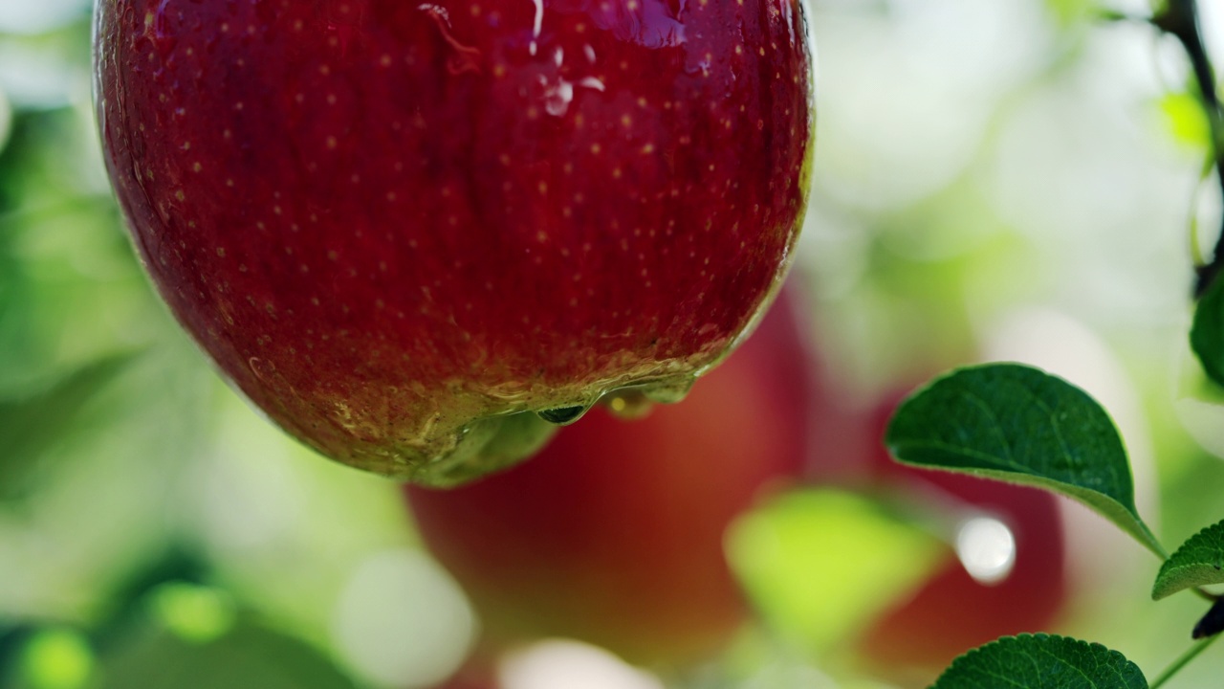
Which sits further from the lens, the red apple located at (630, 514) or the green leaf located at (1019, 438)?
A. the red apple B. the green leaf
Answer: A
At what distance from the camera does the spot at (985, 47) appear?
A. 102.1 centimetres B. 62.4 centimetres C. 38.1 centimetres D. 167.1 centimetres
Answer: C
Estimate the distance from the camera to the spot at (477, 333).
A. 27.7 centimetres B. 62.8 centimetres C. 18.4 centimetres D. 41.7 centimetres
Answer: C
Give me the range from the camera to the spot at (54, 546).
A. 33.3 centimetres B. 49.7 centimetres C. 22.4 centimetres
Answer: A
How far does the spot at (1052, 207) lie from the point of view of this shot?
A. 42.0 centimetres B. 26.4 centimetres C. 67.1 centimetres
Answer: A
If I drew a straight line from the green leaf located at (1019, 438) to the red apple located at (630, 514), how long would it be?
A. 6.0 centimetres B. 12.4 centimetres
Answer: B
